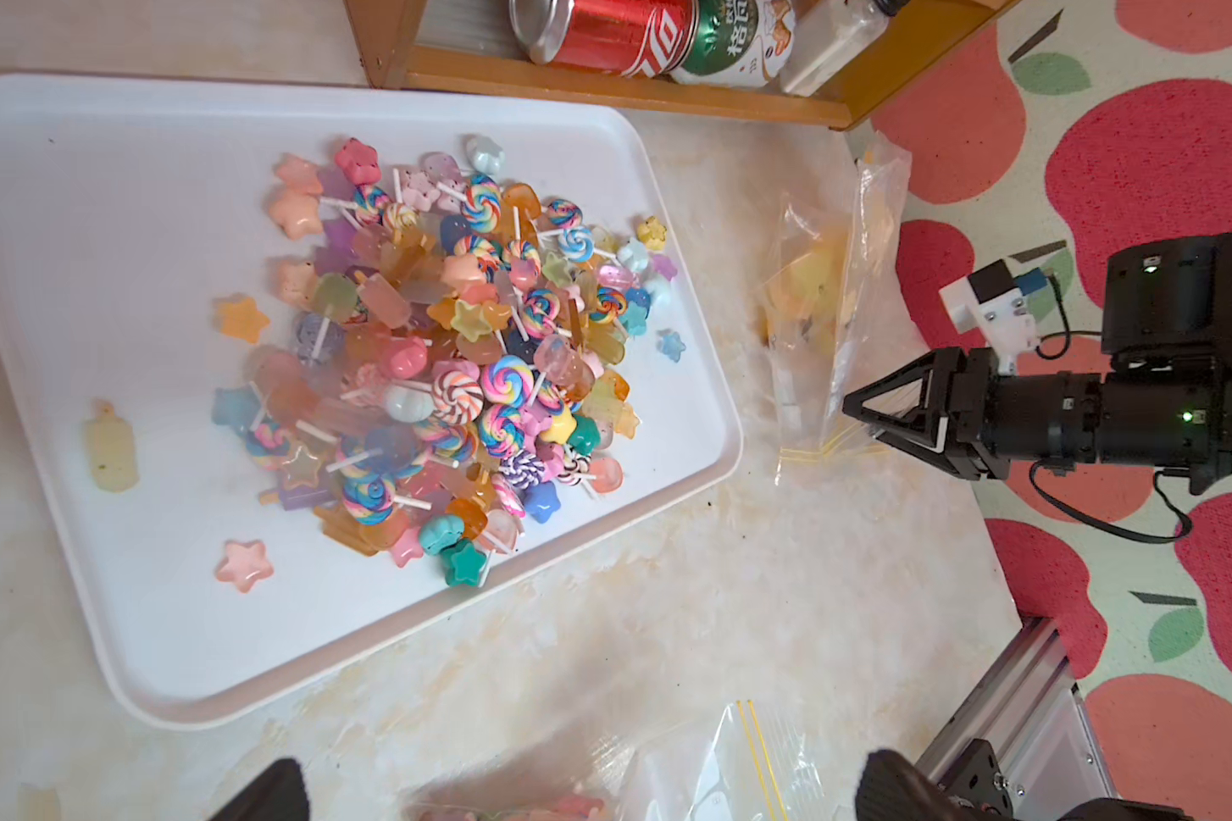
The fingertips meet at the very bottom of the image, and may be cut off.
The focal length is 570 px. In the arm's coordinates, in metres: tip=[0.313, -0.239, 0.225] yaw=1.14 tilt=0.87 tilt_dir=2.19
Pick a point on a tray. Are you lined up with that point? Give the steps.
Tray: at (82, 226)
Where the gripper would land if it went straight down: (351, 680)
Error right in the image ~ -0.129 m
Error up in the image ~ 0.183 m
Image right, in the arm's axes = (cos(yaw), sin(yaw)) = (cos(1.14), sin(1.14)) = (0.418, 0.909)
Image up, in the arm's axes = (-sin(yaw), cos(yaw)) = (-0.909, 0.418)
Move = error right * image right + error up * image up = -0.129 * (0.418, 0.909) + 0.183 * (-0.909, 0.418) = (-0.220, -0.041) m
Goal = tip + move = (0.313, -0.239) + (-0.220, -0.041) = (0.093, -0.280) m
Distance to move = sqrt((-0.220)**2 + (-0.041)**2) = 0.224 m
Lined up (within 0.02 m)? 0.224 >= 0.02, so no
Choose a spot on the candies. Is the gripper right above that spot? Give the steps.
Candies: at (450, 359)
Where the gripper would land if it went straight down: (351, 680)
Error right in the image ~ 0.029 m
Error up in the image ~ 0.147 m
Image right, in the arm's axes = (cos(yaw), sin(yaw)) = (cos(1.14), sin(1.14)) = (0.418, 0.909)
Image up, in the arm's axes = (-sin(yaw), cos(yaw)) = (-0.909, 0.418)
Move = error right * image right + error up * image up = 0.029 * (0.418, 0.909) + 0.147 * (-0.909, 0.418) = (-0.122, 0.088) m
Goal = tip + move = (0.313, -0.239) + (-0.122, 0.088) = (0.191, -0.151) m
Distance to move = sqrt((-0.122)**2 + 0.088**2) = 0.150 m
Lined up (within 0.02 m)? 0.150 >= 0.02, so no
